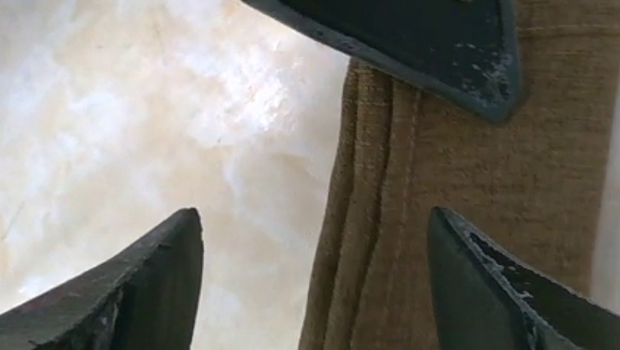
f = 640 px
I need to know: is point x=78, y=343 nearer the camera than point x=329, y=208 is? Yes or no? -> yes
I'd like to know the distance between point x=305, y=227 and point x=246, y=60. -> 69 millimeters
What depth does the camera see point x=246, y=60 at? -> 246 millimeters
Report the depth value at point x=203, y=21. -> 255 millimeters
